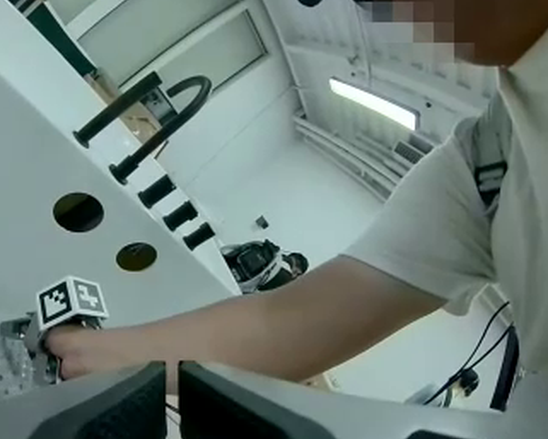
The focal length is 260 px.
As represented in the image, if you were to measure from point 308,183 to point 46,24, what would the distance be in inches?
146.80

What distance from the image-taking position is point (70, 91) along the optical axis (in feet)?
1.704

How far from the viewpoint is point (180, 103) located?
3315mm

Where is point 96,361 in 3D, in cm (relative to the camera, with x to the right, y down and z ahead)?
(-20.0, 17.5, 23.0)

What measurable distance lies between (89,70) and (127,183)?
8.147 ft

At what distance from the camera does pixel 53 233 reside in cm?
41.3

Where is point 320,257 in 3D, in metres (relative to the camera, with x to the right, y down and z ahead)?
(0.581, 0.458, 3.351)

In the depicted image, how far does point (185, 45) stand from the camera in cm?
285.5

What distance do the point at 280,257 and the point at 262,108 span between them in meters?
2.943

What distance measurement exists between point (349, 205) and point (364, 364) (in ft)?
6.400

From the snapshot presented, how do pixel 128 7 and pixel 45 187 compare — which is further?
pixel 128 7

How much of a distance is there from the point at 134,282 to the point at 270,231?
123.56 inches

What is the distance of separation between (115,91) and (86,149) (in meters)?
2.425

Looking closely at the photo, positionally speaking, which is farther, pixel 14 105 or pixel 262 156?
pixel 262 156

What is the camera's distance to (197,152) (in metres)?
3.772

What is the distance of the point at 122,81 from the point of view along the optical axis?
105.18 inches

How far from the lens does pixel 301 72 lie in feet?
12.430

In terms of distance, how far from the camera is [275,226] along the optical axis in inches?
148.62

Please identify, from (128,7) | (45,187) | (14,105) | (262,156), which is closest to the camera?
(14,105)

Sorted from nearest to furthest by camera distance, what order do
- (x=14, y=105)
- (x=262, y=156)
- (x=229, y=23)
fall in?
1. (x=14, y=105)
2. (x=229, y=23)
3. (x=262, y=156)

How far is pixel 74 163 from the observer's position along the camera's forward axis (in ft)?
1.216

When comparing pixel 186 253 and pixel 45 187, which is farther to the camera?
pixel 186 253

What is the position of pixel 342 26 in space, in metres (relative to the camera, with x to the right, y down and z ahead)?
(0.908, -2.122, 2.724)
